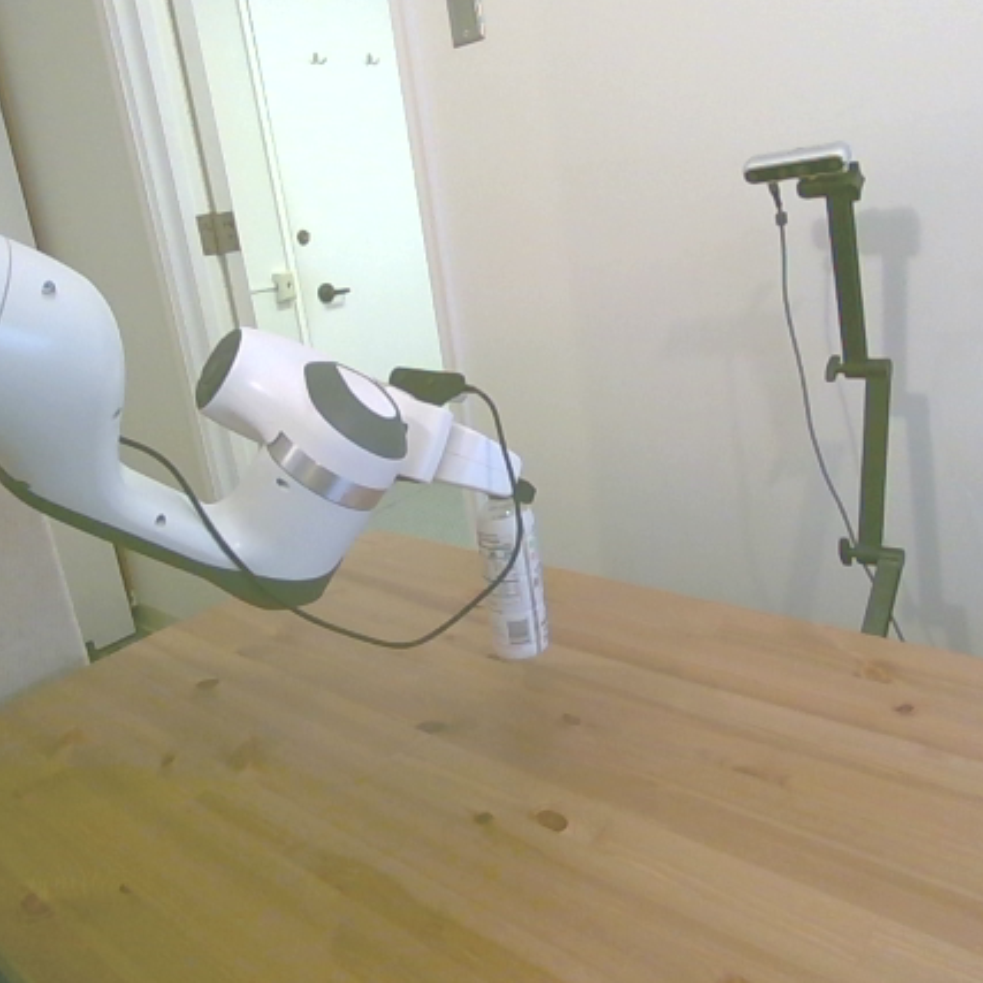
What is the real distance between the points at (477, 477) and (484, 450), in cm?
2.4
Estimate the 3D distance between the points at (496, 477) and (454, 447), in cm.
4.6
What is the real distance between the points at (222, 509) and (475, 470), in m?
0.204
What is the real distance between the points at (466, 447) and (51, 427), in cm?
33.2
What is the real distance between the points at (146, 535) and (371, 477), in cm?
15.4
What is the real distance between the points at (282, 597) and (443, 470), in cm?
16.7
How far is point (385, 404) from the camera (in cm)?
68.1
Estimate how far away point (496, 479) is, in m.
0.770
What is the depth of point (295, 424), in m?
0.643
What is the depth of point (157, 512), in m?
0.599
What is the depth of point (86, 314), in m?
0.500
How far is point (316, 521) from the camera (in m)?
0.648
